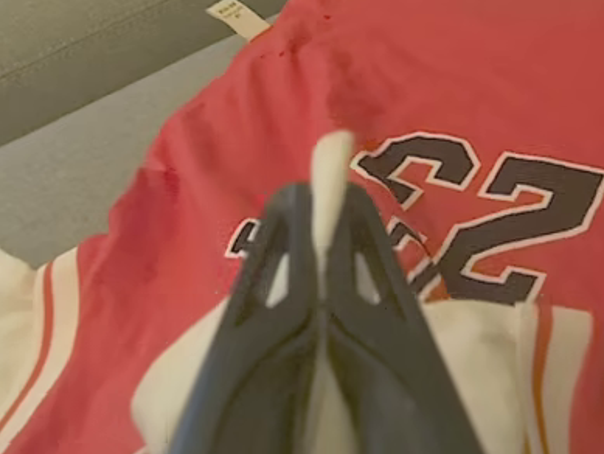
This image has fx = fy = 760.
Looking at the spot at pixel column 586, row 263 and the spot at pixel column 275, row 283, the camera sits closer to the spot at pixel column 275, row 283.
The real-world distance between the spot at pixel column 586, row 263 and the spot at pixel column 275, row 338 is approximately 19.8 centimetres.
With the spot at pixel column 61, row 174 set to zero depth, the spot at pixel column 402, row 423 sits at -28.8 centimetres.
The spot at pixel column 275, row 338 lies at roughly 7.9 centimetres from the camera.
